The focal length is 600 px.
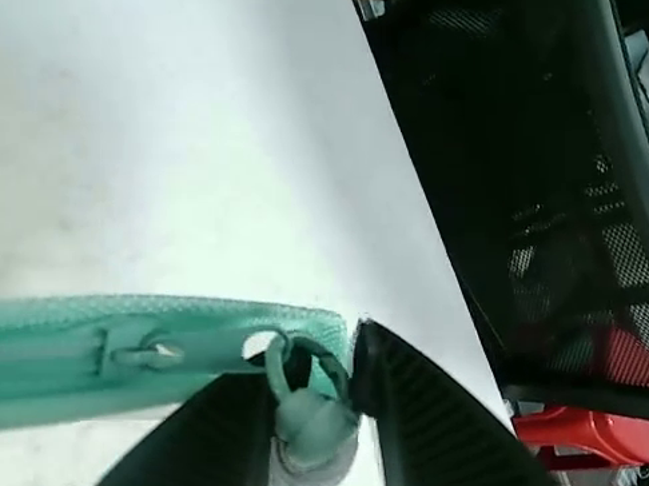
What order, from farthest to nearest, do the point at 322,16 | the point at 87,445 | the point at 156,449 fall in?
the point at 322,16
the point at 87,445
the point at 156,449

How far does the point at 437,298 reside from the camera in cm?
52.2

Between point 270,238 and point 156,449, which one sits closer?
point 156,449

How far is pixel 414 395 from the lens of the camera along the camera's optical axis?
11.5 centimetres

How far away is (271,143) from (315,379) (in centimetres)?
34.2

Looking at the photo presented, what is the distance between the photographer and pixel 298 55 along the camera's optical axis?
48.3 cm

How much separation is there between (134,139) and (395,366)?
0.308 m

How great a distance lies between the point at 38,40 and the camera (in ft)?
1.195

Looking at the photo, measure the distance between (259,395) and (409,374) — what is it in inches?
1.21

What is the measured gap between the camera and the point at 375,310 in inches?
18.64

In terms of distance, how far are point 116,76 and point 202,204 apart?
0.307 ft

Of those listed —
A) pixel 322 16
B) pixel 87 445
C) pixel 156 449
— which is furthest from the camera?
pixel 322 16

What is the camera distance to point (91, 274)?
1.147 feet

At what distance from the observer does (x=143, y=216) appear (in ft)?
1.244

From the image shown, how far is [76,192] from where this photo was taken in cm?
35.7

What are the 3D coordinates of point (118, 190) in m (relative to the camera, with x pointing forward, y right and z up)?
(0.374, -0.123, 0.032)

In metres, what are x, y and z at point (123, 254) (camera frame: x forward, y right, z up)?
(0.365, -0.117, -0.007)

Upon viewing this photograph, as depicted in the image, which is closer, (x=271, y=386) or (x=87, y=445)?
(x=271, y=386)

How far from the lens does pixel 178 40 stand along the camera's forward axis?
42.1cm

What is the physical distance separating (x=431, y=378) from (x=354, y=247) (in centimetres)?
35.8

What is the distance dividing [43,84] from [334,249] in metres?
0.219

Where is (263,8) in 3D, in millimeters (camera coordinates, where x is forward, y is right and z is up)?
(470, -46, 179)
